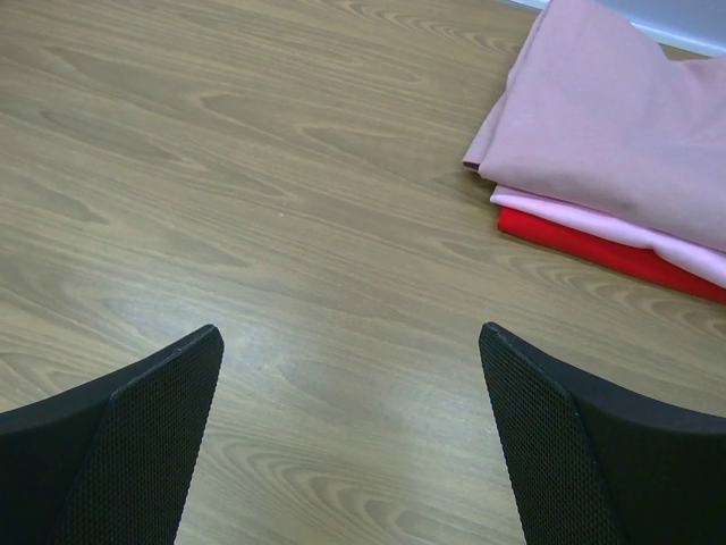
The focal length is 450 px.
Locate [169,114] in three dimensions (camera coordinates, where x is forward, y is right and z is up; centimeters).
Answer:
(43.0, -19.1, 15.6)

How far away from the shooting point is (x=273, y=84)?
1.451ft

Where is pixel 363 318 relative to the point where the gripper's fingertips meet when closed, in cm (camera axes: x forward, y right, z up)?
(20.7, 0.4, -1.5)

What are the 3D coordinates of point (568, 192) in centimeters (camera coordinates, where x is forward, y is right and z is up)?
(33.3, 15.2, 6.2)

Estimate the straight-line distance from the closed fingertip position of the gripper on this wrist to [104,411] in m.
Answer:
0.079

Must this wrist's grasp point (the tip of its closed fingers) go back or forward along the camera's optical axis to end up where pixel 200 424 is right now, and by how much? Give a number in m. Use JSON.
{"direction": "back", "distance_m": 0.020}

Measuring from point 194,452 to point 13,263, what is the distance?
0.357 metres

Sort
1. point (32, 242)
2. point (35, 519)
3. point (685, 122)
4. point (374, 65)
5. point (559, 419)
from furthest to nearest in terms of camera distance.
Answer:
point (374, 65)
point (32, 242)
point (685, 122)
point (559, 419)
point (35, 519)

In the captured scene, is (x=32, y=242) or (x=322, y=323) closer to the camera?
(x=322, y=323)

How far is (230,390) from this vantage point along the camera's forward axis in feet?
1.099

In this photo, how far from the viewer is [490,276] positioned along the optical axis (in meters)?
0.368

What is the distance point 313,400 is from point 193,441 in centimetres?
21.4

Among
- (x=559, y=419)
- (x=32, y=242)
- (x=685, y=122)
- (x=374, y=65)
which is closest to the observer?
(x=559, y=419)

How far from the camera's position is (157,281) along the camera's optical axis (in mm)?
367

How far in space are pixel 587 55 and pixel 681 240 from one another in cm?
17.2

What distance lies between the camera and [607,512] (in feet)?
0.234

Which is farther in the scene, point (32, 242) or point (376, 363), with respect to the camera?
point (32, 242)

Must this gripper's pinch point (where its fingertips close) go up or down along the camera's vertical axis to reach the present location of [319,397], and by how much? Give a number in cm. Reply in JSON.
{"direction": "down", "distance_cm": 7.2}

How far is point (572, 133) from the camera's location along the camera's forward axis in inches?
13.20

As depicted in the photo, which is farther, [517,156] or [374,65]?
[374,65]

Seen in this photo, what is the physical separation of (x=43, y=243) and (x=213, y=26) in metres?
0.280

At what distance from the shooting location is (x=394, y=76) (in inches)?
17.55

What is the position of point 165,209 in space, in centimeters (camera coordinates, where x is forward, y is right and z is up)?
(39.2, -17.8, 5.8)

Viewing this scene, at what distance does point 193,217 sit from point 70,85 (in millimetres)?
210

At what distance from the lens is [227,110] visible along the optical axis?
43.1cm

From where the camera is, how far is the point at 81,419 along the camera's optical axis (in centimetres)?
7.7

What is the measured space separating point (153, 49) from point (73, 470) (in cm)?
50.1
